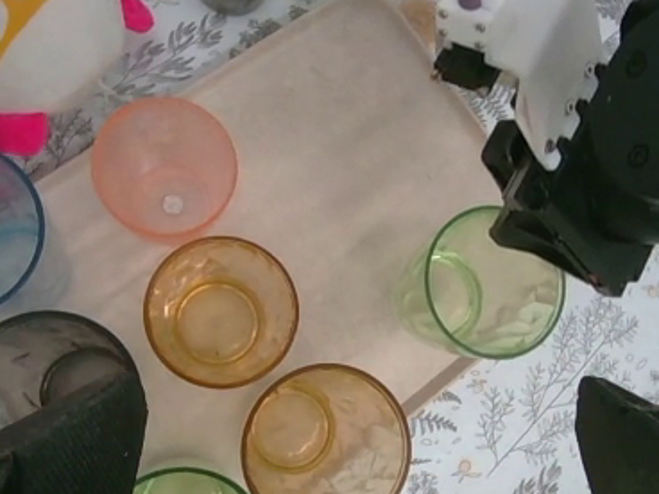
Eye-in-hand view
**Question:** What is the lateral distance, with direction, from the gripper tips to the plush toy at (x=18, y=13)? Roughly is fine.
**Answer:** Left 19cm.

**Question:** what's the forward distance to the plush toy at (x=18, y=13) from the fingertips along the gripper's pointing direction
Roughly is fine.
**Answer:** 28cm.

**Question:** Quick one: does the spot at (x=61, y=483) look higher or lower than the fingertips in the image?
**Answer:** Lower.

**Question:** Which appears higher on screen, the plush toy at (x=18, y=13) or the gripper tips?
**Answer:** The plush toy at (x=18, y=13).

